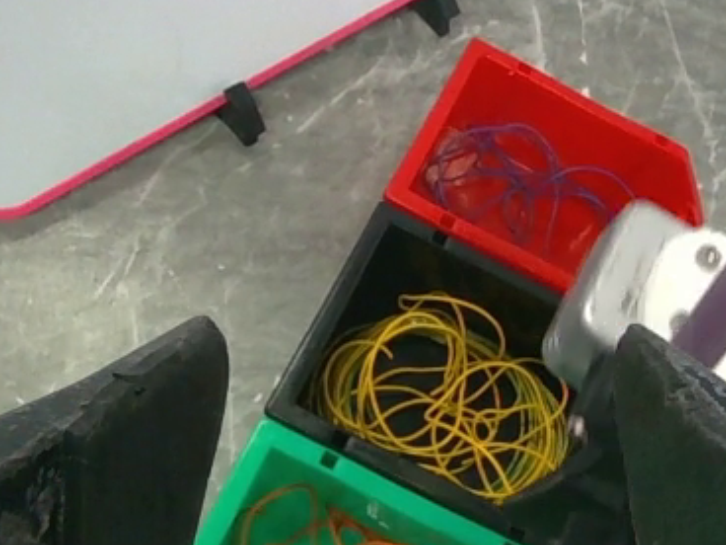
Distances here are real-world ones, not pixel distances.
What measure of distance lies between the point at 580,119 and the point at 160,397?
0.401 metres

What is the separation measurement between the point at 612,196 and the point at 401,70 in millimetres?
159

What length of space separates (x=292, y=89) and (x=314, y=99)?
15mm

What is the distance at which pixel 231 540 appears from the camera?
1.401 ft

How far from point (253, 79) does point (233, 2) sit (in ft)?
0.145

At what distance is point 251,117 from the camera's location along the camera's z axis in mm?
488

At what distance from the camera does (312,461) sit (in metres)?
0.375

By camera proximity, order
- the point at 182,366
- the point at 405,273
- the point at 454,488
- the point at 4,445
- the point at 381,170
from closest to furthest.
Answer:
1. the point at 4,445
2. the point at 182,366
3. the point at 454,488
4. the point at 405,273
5. the point at 381,170

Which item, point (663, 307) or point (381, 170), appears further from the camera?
point (381, 170)

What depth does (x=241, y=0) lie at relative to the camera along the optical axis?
482 mm

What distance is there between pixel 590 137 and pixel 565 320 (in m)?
0.321

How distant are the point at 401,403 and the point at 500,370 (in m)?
0.057

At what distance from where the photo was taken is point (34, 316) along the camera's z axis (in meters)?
0.458

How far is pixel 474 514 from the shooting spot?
37.5 cm

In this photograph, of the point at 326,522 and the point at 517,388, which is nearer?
the point at 326,522

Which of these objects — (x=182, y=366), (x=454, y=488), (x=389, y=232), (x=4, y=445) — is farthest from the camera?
(x=389, y=232)

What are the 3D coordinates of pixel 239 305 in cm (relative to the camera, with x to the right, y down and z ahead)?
(-6.6, 1.7, 47.8)

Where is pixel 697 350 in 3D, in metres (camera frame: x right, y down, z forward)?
(0.062, 0.015, 0.153)

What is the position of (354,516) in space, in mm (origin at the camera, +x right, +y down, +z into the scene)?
(-3, 118, 422)

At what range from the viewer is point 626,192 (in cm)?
50.7

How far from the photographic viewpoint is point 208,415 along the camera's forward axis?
14.0 cm

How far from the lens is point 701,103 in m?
0.585
